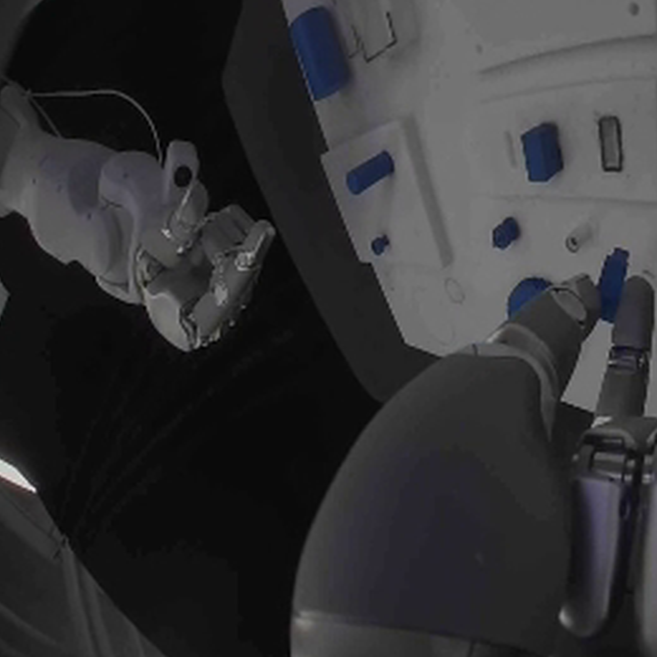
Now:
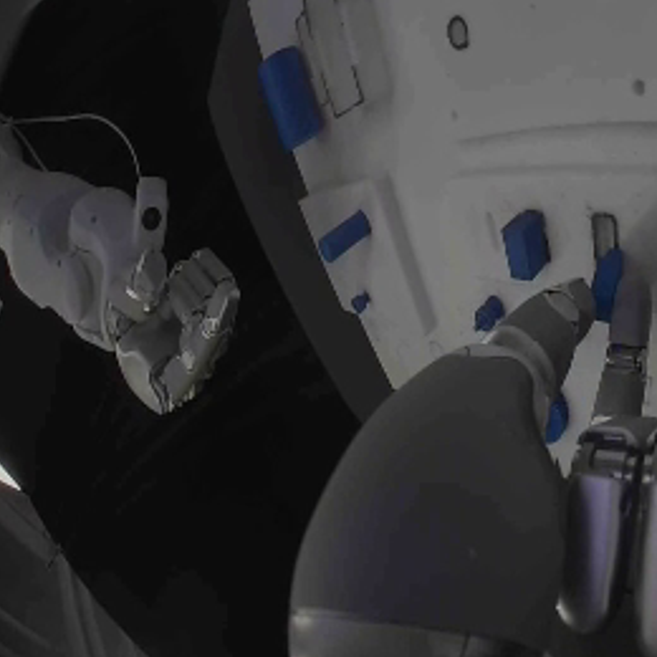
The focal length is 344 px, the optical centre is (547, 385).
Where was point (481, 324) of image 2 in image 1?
[498, 242]
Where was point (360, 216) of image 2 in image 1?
[384, 155]
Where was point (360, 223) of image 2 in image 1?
[383, 162]
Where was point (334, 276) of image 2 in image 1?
[353, 224]
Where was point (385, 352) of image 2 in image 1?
[399, 302]
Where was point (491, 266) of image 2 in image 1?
[509, 183]
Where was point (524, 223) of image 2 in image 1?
[540, 131]
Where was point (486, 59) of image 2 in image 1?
out of view
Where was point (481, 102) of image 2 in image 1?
[503, 34]
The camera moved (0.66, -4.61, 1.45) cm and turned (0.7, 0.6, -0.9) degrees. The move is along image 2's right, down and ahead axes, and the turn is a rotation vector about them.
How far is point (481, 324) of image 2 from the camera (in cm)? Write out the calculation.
Match in image 1: (498, 242)
Lens distortion: too large to triangulate
Estimated depth ≈ 20.8 cm
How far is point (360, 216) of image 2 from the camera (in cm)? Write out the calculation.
Match in image 1: (384, 155)
Lens distortion: too large to triangulate
Estimated depth ≈ 21.1 cm
